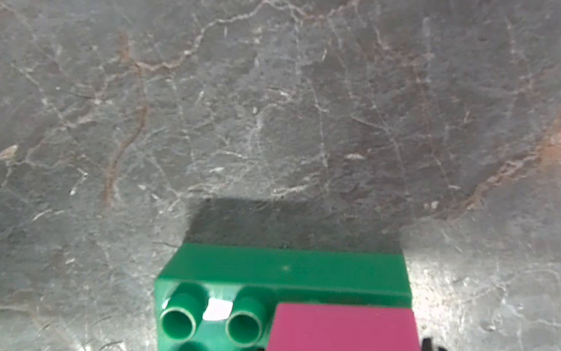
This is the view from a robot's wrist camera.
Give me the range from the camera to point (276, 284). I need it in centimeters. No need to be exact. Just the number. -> 11
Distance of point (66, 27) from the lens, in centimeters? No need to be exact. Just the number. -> 12
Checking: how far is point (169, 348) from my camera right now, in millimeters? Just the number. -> 117
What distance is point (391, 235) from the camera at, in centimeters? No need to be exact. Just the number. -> 12
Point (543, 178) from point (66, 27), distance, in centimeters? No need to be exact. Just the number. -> 13
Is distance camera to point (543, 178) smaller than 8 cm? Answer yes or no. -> no
